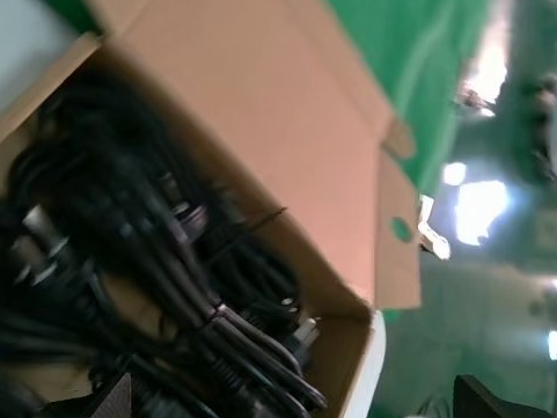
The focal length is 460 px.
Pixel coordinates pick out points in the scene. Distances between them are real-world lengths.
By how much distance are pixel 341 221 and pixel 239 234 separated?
81 mm

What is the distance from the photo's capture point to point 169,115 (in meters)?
0.215

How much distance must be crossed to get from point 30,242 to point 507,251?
3.082 m

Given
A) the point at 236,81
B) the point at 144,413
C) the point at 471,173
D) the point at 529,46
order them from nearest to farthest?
1. the point at 144,413
2. the point at 236,81
3. the point at 471,173
4. the point at 529,46

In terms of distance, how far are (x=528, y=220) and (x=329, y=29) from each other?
319.5 centimetres

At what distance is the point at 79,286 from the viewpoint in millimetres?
189

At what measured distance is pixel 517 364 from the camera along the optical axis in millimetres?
2849

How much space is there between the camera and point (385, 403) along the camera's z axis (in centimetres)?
188.5

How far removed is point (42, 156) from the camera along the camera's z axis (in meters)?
0.198

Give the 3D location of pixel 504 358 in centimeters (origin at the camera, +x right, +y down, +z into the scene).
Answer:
(133.4, 88.2, 273.8)

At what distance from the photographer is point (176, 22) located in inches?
8.93

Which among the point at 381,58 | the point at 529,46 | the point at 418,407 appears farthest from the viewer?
the point at 529,46

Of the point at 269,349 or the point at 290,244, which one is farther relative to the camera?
the point at 290,244

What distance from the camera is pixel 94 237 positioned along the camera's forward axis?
0.190 metres

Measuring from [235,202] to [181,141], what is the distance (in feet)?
0.154

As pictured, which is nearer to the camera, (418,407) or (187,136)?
(187,136)

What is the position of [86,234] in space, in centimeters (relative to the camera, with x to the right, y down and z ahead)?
(-8.1, 1.1, 19.0)

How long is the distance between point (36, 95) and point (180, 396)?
14.5 cm

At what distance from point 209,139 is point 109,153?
5.3 centimetres

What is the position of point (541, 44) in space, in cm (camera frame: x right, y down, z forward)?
(207.0, -129.7, 355.1)

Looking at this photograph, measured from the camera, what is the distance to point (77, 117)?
0.195m

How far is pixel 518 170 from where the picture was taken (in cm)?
304.0

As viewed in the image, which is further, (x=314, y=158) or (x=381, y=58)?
(x=381, y=58)
